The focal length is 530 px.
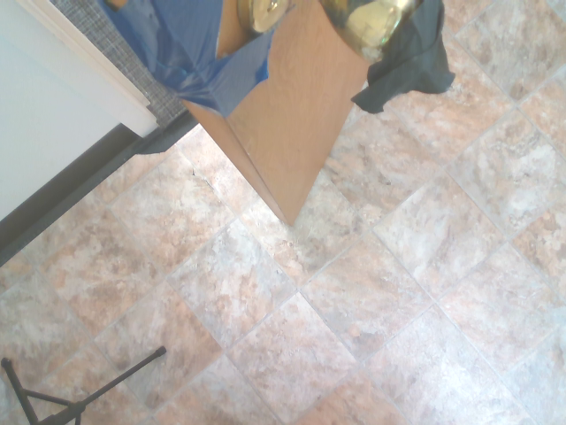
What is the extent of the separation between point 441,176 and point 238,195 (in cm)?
43.8

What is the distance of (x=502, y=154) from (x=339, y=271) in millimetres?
427

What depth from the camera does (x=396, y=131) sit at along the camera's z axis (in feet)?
3.795

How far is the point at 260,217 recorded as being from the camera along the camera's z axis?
1.160m

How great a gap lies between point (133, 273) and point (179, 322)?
0.485 ft

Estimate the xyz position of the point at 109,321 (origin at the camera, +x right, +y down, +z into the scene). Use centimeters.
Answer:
(-37.6, 24.6, 116.0)

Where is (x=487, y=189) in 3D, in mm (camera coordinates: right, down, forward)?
(432, -39, 1145)

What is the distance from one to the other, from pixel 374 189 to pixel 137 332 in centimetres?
59.4

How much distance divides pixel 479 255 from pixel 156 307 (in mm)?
697

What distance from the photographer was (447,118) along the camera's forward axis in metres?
1.155

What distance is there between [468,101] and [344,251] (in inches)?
16.36

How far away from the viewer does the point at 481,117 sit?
45.42 inches

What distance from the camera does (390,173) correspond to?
45.42 inches

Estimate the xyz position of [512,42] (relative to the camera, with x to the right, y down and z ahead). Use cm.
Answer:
(48.9, -35.2, 116.0)

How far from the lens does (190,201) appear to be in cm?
116.8

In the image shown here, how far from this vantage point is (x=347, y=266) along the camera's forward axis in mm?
1146

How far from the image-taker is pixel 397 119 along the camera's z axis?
115.7 centimetres

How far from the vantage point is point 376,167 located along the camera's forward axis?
45.48 inches
